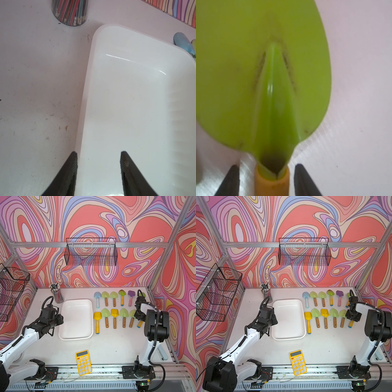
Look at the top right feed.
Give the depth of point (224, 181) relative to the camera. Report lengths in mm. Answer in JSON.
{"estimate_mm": 78}
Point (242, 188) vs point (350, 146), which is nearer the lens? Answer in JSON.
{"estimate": "point (242, 188)"}
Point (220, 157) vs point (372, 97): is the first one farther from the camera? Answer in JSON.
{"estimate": false}
